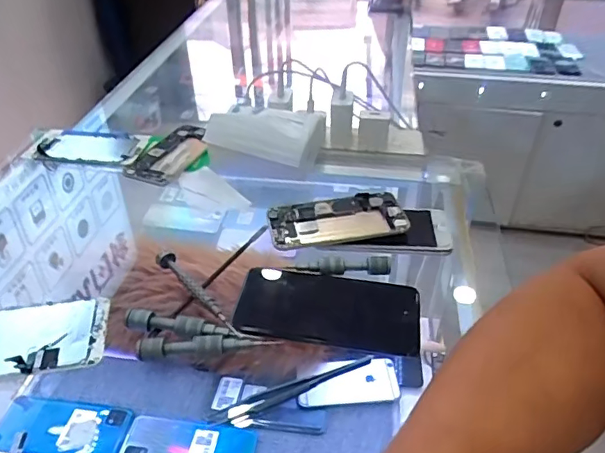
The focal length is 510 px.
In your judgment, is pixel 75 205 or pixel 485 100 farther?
pixel 75 205

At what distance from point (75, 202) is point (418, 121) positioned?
1.467 metres

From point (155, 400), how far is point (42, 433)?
0.446 feet

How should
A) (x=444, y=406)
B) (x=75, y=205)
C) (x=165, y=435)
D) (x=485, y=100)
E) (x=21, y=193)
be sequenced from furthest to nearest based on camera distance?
1. (x=75, y=205)
2. (x=21, y=193)
3. (x=485, y=100)
4. (x=165, y=435)
5. (x=444, y=406)

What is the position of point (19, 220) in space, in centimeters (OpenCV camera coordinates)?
(-104.6, -2.3, 189.7)

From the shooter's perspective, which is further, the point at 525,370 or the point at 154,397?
the point at 154,397

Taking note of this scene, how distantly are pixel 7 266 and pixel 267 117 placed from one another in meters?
1.648

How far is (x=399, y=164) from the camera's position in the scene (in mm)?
655

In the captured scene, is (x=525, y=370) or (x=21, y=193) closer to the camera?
(x=525, y=370)

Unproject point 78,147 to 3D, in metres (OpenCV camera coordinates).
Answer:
(-0.285, -0.101, 0.656)

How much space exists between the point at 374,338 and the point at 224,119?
30.8 cm

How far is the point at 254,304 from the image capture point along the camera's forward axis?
42.5 cm

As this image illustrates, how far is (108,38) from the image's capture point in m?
2.249

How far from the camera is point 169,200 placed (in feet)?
3.447

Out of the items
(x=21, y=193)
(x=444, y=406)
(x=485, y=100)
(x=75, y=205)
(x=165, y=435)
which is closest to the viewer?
(x=444, y=406)

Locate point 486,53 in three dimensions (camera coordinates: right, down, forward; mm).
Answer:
(645, -606, 1800)

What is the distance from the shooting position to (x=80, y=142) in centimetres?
66.2

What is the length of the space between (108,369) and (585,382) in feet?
1.969

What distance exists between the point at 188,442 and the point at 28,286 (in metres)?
1.627

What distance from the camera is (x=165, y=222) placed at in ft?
3.468

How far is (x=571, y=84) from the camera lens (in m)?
1.615

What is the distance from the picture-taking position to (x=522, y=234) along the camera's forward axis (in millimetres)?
1843

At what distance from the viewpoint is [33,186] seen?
1.928 m
